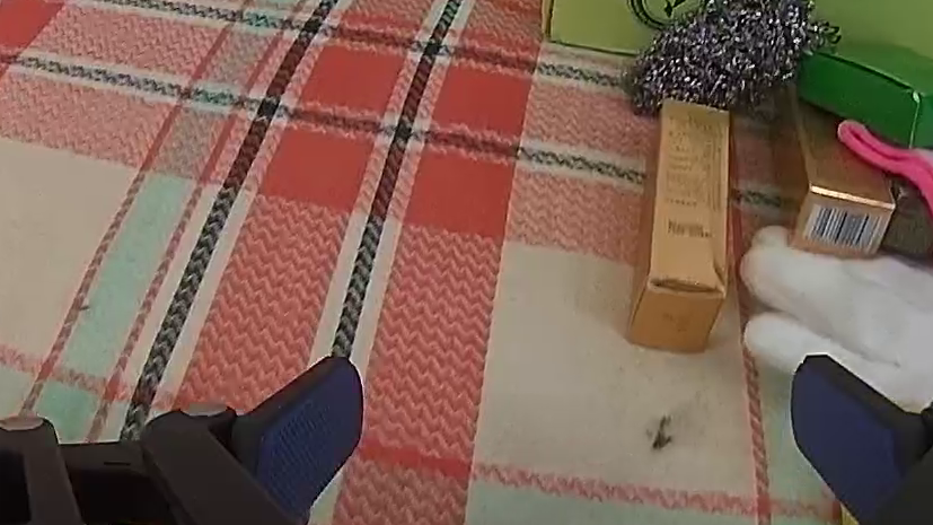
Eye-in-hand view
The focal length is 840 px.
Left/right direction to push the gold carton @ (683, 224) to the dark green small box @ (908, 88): right.
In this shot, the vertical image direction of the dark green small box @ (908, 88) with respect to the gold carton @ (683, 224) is up.
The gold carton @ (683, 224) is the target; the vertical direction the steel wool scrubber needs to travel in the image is down.
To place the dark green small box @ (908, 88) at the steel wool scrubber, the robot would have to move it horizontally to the left in the image.
